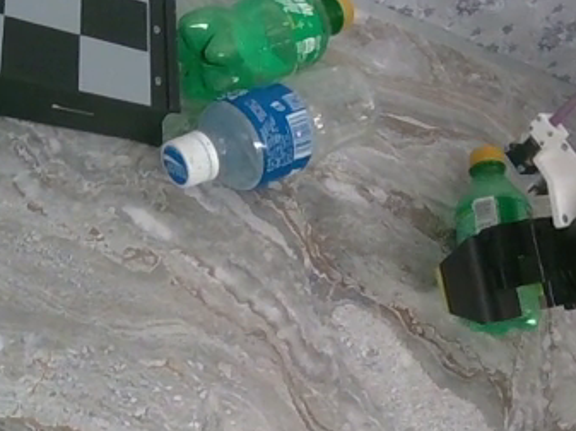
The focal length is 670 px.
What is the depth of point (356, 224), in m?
0.511
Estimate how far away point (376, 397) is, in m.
0.463
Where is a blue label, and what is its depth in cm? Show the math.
Pixel: (277, 113)
Endpoints: (260, 89), (292, 170)
Apparent size = √((292 − 260)² + (170 − 89)²) = 87 px
Actual size ≈ 5.5 cm
Depth = focal length × actual size / apparent size = 670 × 5.5 / 87 = 42.4 cm
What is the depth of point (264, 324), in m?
0.436
